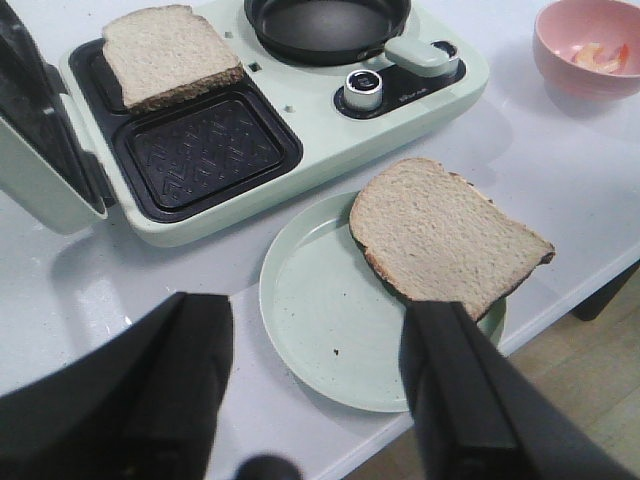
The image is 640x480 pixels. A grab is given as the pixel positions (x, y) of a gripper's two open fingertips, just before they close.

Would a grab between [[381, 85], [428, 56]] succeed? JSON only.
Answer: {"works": true}

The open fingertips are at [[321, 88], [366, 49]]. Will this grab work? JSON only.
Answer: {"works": false, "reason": "misses"}

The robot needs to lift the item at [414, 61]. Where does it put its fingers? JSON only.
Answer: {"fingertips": [[367, 82], [462, 72]]}

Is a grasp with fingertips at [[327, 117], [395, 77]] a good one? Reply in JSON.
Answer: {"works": false, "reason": "blocked"}

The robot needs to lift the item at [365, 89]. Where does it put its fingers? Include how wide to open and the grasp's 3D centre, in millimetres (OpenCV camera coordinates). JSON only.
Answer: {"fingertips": [[335, 93], [390, 101]], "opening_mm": 50, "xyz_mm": [37, -105, 430]}

